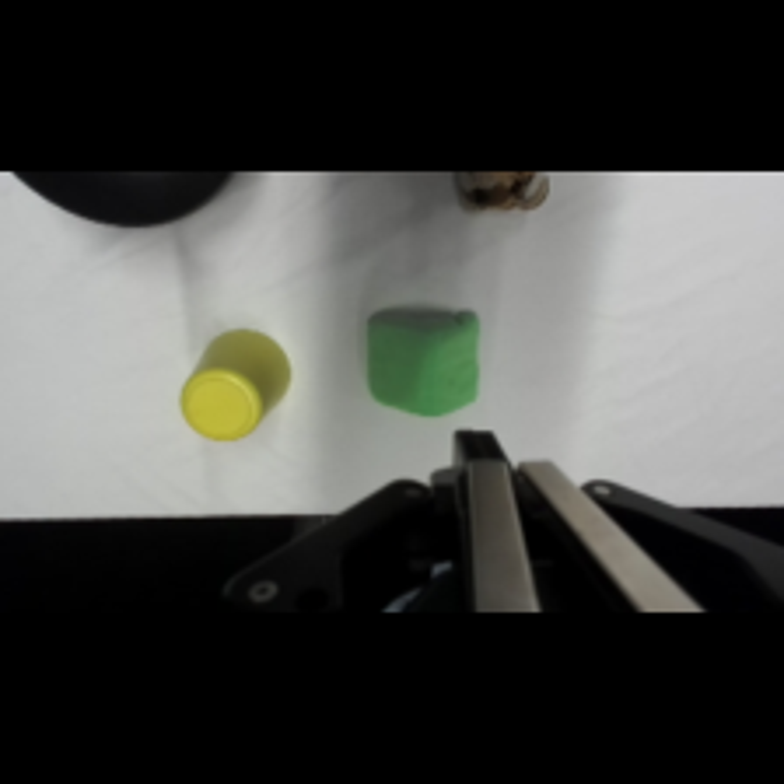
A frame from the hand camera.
Question: Measure the width of the yellow cup near (232, 386) from the image. Tell me briefly.
Answer: Somewhere near 9.6 cm.

Question: Is the green triangle near (421, 358) small enough across to fit a 6 cm opening?
Answer: no

Question: How far is the yellow cup near (232, 386) from me, looking through this camera? Tell me briefly.
Answer: Around 30.8 cm.

